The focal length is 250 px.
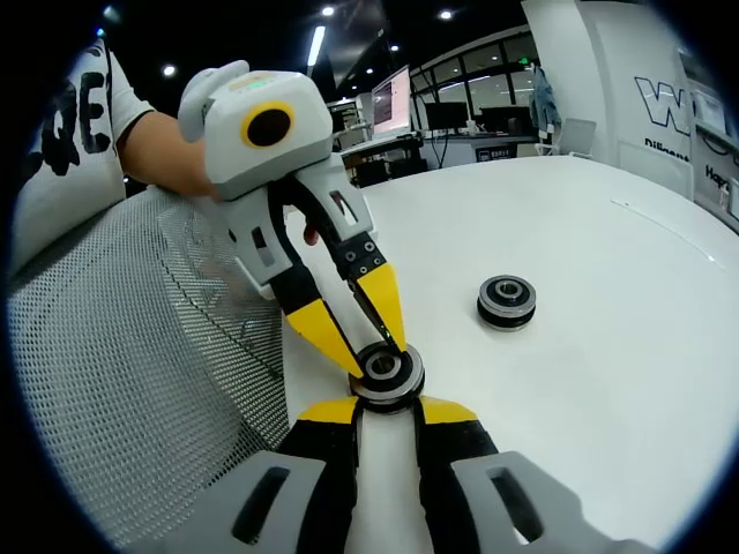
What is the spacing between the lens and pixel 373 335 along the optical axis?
0.177 m

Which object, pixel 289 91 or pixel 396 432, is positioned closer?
pixel 289 91

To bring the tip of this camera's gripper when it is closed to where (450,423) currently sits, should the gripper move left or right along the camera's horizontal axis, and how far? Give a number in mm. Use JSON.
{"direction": "right", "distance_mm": 22}

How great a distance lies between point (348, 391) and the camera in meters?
0.140

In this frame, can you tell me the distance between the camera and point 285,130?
0.331 feet

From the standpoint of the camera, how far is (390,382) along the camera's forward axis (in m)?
0.122

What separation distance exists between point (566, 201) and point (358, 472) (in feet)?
1.538

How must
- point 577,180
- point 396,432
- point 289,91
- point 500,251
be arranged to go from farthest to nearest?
point 577,180
point 500,251
point 396,432
point 289,91

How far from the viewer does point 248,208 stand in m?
0.128

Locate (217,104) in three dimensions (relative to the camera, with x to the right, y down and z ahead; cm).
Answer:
(-7.9, -8.7, 7.4)

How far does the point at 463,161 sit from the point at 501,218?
1.886 metres

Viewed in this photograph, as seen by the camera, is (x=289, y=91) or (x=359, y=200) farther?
(x=359, y=200)

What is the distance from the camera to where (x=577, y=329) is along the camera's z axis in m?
0.130

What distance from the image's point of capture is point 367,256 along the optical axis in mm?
136

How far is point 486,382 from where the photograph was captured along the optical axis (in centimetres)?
12.4

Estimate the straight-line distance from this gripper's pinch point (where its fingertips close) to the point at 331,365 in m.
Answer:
0.052

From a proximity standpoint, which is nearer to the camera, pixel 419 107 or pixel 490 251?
pixel 490 251

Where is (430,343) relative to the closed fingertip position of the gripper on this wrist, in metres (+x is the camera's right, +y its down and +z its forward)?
(0.029, -0.021, 0.034)

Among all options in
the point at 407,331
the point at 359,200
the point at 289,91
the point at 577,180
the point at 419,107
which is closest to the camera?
the point at 289,91

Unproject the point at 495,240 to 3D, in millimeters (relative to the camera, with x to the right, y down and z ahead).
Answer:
(132, -49, 255)

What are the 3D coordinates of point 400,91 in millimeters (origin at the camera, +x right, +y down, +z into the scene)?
(61, -600, 590)

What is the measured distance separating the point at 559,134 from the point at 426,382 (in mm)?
2470

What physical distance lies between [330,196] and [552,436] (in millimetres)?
186

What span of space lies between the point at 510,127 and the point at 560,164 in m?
1.682

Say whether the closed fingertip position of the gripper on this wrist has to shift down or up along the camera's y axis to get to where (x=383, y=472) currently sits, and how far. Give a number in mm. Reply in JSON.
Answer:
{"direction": "down", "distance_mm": 31}

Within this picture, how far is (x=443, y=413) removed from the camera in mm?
86

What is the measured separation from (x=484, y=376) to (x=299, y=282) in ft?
0.387
